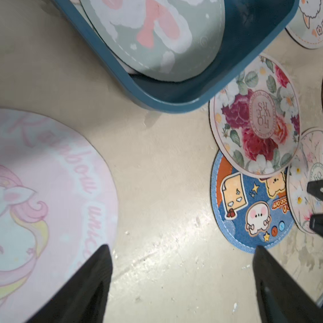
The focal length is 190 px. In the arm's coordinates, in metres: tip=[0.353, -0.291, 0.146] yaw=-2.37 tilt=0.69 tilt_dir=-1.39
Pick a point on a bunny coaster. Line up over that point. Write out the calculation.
Bunny coaster: at (156, 25)
Going straight down, the gripper lands at: (142, 207)
Gap right in the picture ≈ 0.007 m
Gap up in the picture ≈ 0.183 m
Picture right, in the arm's axes = (cos(yaw), sin(yaw)) = (cos(-2.37), sin(-2.37)) = (-0.717, -0.697)
Picture up, in the arm's axes = (-sin(yaw), cos(yaw)) = (0.697, -0.717)
Move = gap right × picture right + gap up × picture up = 0.007 × (-0.717, -0.697) + 0.183 × (0.697, -0.717) = (0.123, -0.136) m
Target = tip + move = (0.353, -0.291) + (0.123, -0.136) = (0.476, -0.427) m
Distance to move = √(0.123² + (-0.136)²) = 0.183 m
Lined up to begin with (within 0.02 m)? 0.183 ≥ 0.02, so no
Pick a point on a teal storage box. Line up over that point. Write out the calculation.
Teal storage box: at (254, 25)
Going straight down, the gripper lands at: (142, 207)
Gap right in the picture ≈ 0.136 m
Gap up in the picture ≈ 0.215 m
Picture right, in the arm's axes = (cos(yaw), sin(yaw)) = (cos(-2.37), sin(-2.37)) = (-0.717, -0.697)
Picture up, in the arm's axes = (-sin(yaw), cos(yaw)) = (0.697, -0.717)
Move = gap right × picture right + gap up × picture up = 0.136 × (-0.717, -0.697) + 0.215 × (0.697, -0.717) = (0.052, -0.249) m
Target = tip + move = (0.353, -0.291) + (0.052, -0.249) = (0.405, -0.540) m
Distance to move = √(0.052² + (-0.249)²) = 0.254 m
Lined up to begin with (within 0.02 m)? 0.254 ≥ 0.02, so no
